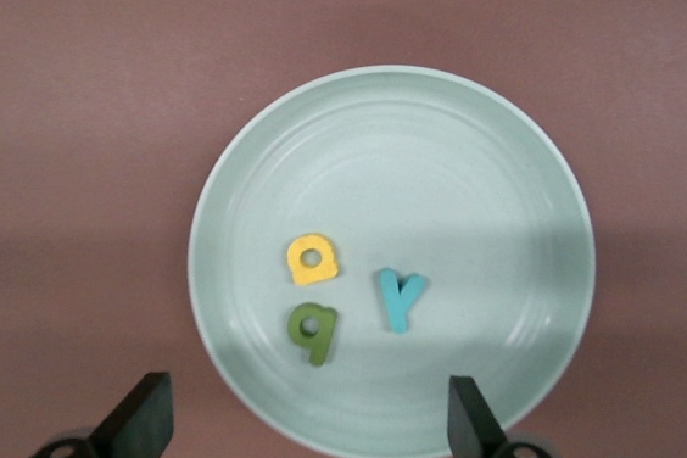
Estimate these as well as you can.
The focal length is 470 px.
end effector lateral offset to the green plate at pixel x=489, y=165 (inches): right: 3.3
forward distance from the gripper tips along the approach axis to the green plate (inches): 3.3
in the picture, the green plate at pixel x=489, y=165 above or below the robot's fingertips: above
